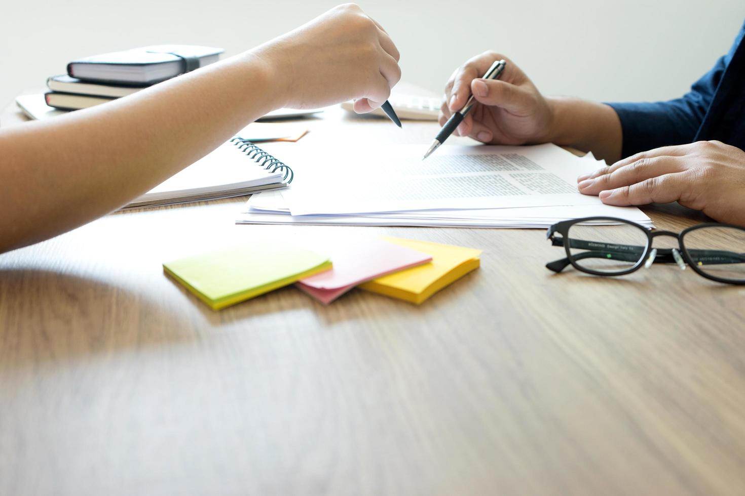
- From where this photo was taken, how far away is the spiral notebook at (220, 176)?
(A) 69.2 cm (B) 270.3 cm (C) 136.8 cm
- (A) 69.2 cm
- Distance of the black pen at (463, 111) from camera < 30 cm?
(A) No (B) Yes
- (A) No
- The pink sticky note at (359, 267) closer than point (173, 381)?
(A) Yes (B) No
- (B) No
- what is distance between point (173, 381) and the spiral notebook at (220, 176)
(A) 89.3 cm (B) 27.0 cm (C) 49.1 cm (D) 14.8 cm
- (B) 27.0 cm
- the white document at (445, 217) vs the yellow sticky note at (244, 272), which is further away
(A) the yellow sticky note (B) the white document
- (B) the white document
